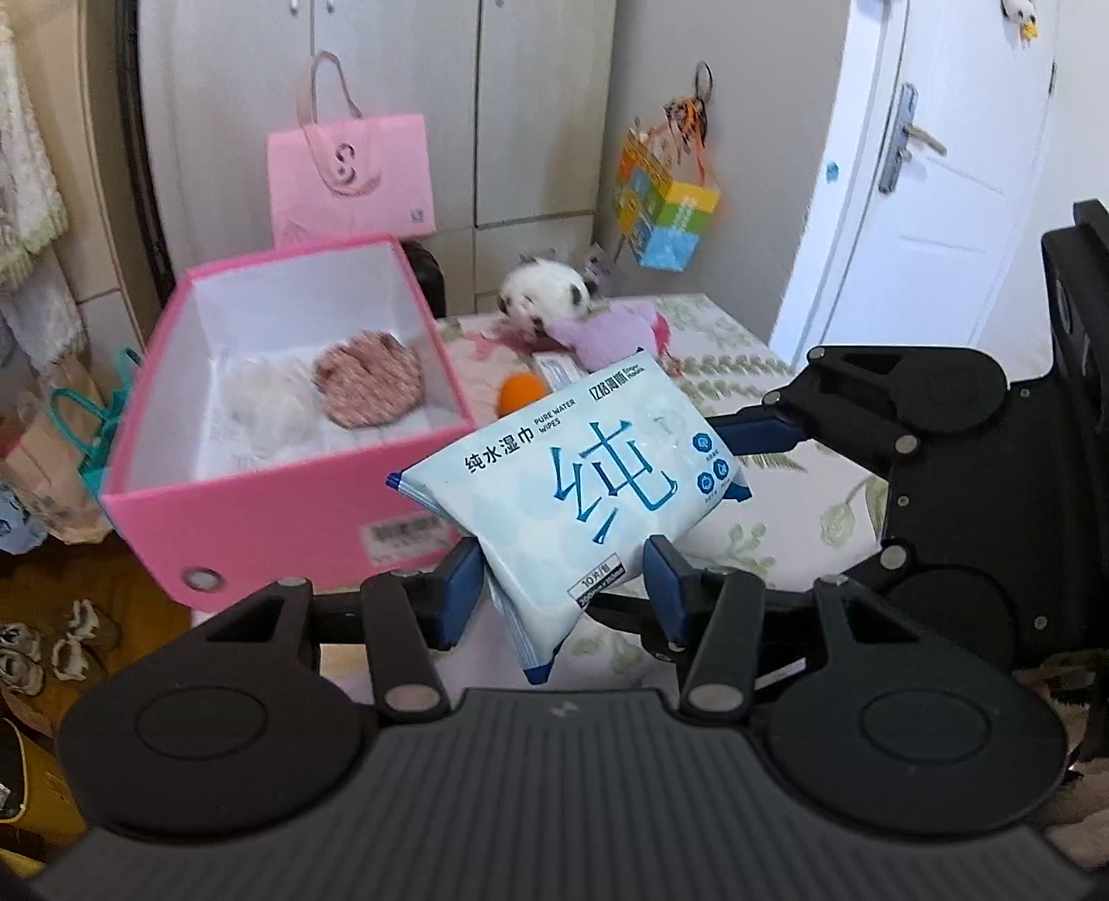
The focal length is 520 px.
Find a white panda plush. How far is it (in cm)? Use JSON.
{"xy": [540, 292], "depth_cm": 43.7}
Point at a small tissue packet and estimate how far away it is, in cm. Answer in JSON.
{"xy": [560, 489], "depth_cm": 16.3}
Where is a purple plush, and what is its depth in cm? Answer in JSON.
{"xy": [602, 339], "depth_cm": 43.0}
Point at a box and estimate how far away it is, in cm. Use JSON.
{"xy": [664, 211], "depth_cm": 87.8}
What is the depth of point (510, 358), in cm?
48.4
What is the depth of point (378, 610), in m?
0.083
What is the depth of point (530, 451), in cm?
16.7
